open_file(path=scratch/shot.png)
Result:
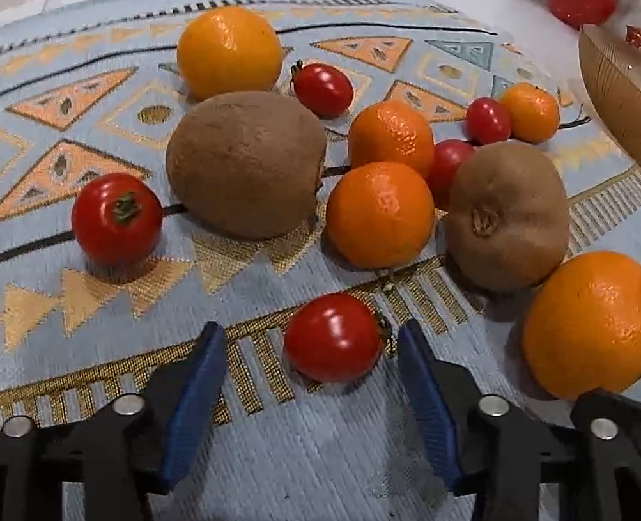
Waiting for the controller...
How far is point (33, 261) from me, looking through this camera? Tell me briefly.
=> About 5.0 inches.
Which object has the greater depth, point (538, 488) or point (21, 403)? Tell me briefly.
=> Probably point (21, 403).
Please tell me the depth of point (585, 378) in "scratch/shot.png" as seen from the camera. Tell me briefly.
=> The camera is 4.2 inches from point (585, 378) in "scratch/shot.png".
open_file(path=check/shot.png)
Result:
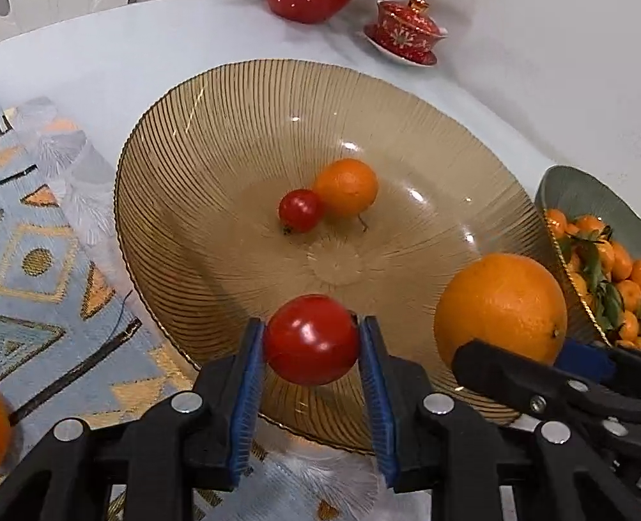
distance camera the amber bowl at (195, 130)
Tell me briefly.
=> 8.6 inches.
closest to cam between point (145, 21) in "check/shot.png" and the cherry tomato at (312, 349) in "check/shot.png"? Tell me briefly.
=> Should be the cherry tomato at (312, 349) in "check/shot.png".
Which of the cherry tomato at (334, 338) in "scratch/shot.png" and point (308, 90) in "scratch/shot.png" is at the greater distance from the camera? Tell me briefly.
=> point (308, 90) in "scratch/shot.png"
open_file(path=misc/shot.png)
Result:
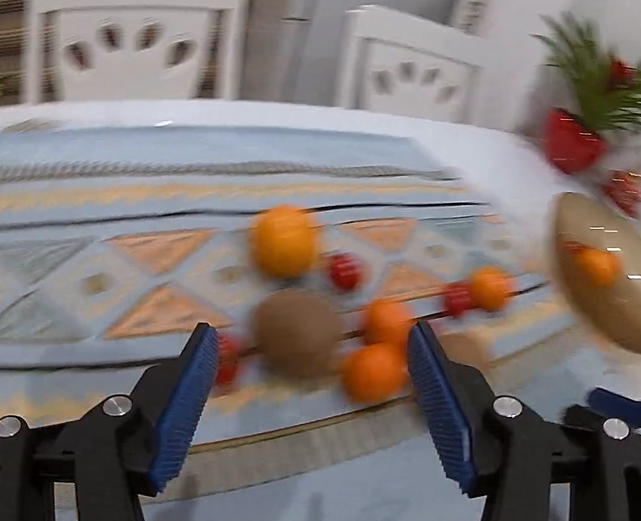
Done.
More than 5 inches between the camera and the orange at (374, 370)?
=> Yep
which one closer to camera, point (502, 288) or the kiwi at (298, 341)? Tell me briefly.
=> The nearer one is the kiwi at (298, 341).
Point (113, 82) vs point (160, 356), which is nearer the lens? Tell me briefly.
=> Point (160, 356), I think.
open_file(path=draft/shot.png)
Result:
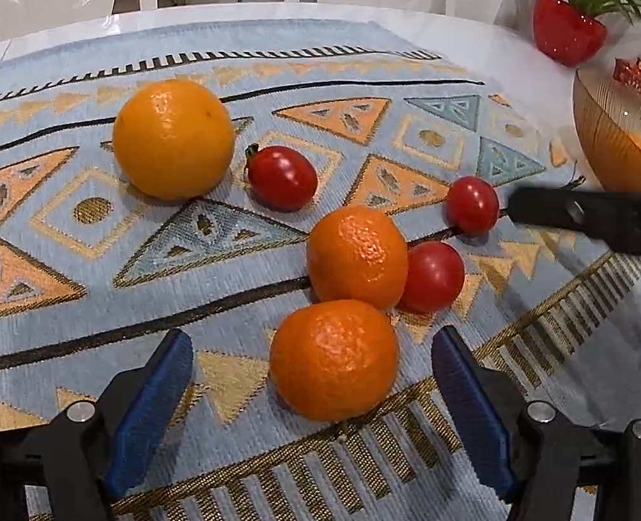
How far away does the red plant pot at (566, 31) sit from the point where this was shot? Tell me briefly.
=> Close to 20.2 inches.
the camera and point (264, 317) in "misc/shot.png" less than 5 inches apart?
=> Nope
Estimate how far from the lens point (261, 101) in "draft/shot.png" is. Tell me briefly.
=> Depth: 8.8 inches.
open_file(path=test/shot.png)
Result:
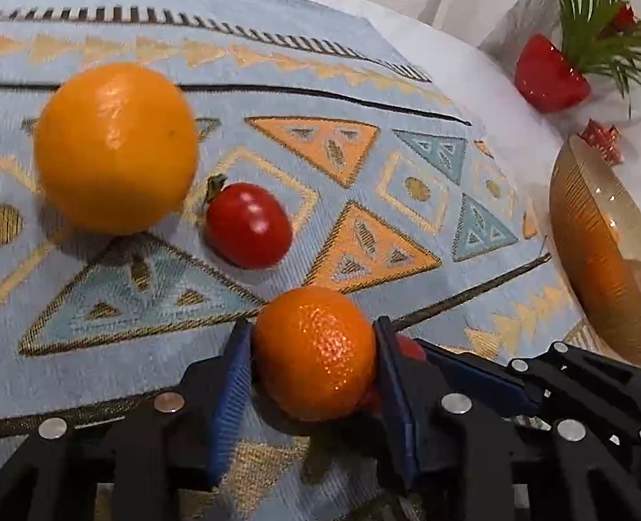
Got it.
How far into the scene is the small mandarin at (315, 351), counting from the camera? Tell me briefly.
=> Its depth is about 4.0 inches.
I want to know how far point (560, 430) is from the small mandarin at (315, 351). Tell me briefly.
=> Somewhere around 2.5 inches.
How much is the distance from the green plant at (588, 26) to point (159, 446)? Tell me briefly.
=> Estimated: 30.2 inches.
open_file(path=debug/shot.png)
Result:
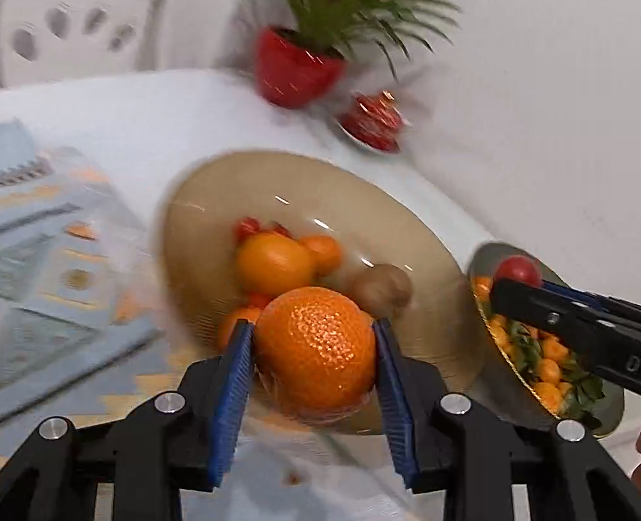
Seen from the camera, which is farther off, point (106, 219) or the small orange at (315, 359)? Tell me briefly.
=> Looks like point (106, 219).
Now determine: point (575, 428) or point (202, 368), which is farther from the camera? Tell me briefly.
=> Point (202, 368) sits farther back.
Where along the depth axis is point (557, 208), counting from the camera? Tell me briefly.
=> It's roughly 22.7 inches from the lens.
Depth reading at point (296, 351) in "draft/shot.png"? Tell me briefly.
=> 4.3 inches from the camera.
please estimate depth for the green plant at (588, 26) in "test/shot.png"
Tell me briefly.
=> That's 18.5 inches.
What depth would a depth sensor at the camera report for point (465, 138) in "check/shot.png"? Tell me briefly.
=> I'd say 11.4 inches.
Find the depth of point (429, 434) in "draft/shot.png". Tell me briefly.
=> Roughly 5.1 inches.
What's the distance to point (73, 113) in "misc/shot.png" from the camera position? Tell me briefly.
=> Looks like 16.1 inches.
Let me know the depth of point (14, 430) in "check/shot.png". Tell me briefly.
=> Close to 5.0 inches.
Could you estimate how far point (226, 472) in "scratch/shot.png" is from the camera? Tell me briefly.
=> Depth: 4.1 inches.
